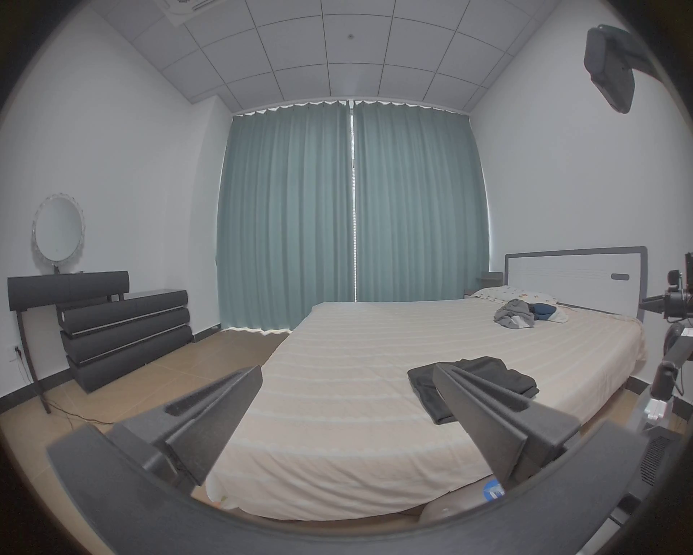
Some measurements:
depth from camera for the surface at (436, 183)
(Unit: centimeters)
190.4

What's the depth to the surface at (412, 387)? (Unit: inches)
16.8

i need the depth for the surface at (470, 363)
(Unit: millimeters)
474

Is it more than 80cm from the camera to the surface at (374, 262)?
yes

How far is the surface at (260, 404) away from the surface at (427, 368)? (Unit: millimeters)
455

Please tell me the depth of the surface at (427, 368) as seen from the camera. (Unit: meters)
0.491

